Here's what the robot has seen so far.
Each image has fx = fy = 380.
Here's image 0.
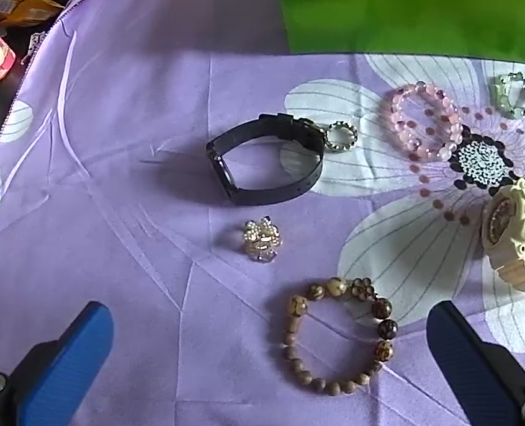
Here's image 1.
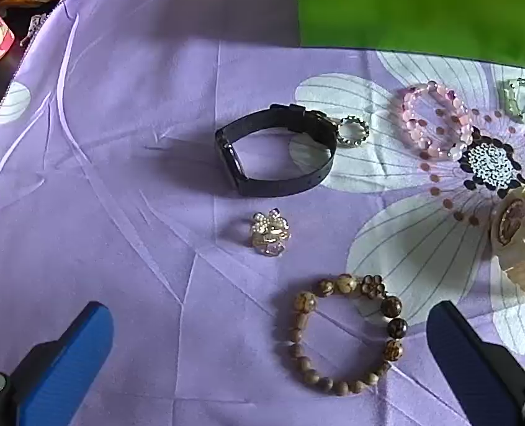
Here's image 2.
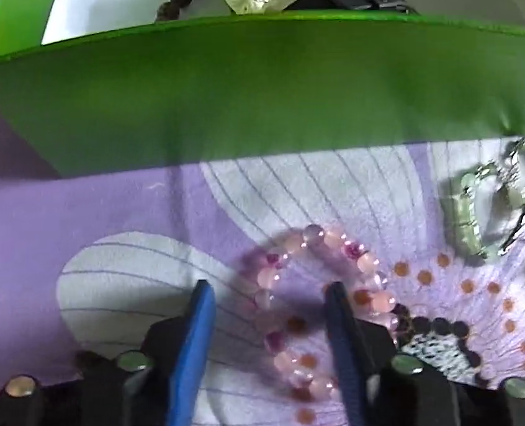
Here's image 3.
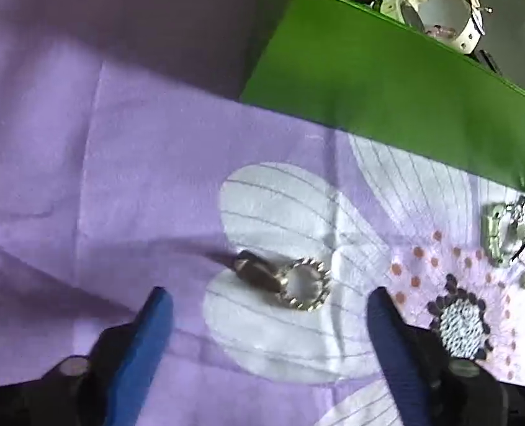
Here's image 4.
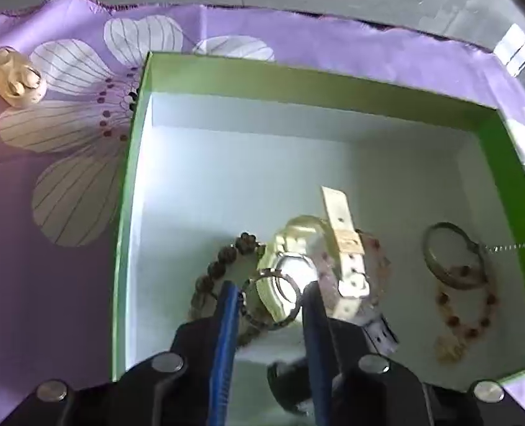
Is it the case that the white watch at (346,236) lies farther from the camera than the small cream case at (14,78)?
No.

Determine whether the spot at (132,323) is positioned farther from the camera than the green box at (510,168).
No.

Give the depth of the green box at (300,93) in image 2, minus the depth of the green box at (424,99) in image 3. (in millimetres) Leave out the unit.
-40

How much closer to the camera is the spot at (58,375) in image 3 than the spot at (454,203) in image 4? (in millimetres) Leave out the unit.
233

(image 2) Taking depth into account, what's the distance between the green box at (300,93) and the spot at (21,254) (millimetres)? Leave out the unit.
122

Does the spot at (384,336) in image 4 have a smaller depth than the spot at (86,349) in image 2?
No.

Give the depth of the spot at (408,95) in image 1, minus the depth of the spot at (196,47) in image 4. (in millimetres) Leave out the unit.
-82

